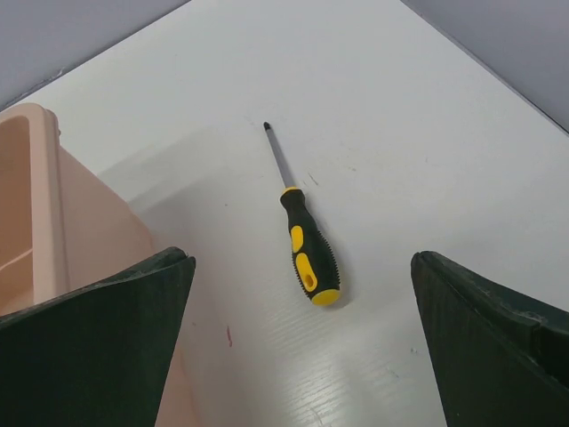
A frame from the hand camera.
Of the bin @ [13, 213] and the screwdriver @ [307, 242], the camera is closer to the screwdriver.
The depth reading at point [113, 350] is 9.4 centimeters.
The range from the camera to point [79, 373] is 8.0 centimeters.
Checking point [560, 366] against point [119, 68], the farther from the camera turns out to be point [119, 68].
